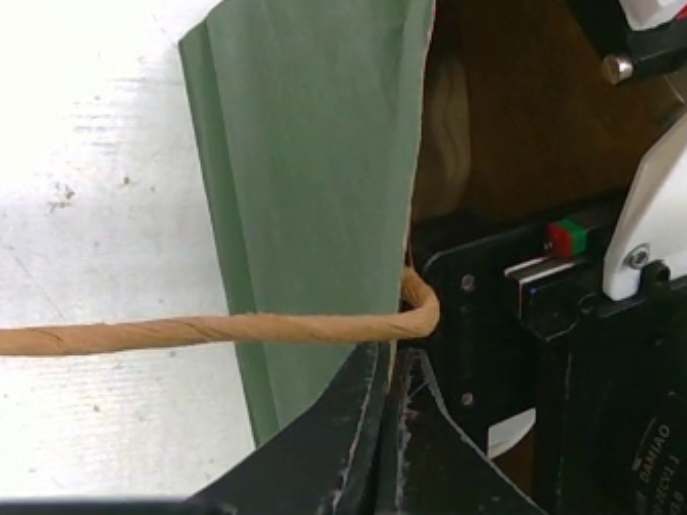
How far does the spot at pixel (319, 495) lie from the point of view of this shot (centimetres)? Reply in plain English. About 7.9 cm from the camera.
At what distance from the camera does the spot at pixel (346, 17) appear (centimetres)? Reply in plain English. That's 16.7 cm.
How far does the spot at pixel (133, 9) lie from the point of view of this shot (centimetres)? Reply in plain English. Roughly 34.8 cm from the viewpoint.
What depth does the camera see the spot at pixel (377, 403) at (centimetres)? Reply in plain English. Around 10.9 cm.
Can you tell if the spot at pixel (211, 479) is more than 30 cm away from the camera? Return a boolean. True
Calculate the distance from the spot at pixel (319, 495) to the spot at pixel (119, 99). Measure in centimetres. Reply in plain English. They're about 30.0 cm apart.
